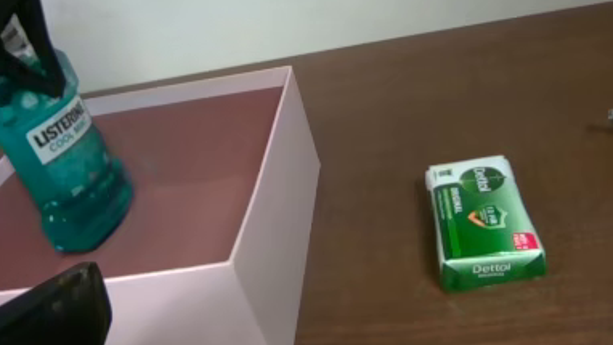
Along the gripper's pointing direction, the bottle lies ahead of the fingertips by 220 mm.
Distance from the claw tips to the green Dettol soap bar is estimated at 212 mm.
Taken left-right from the claw, the bottle is located 205 mm left.
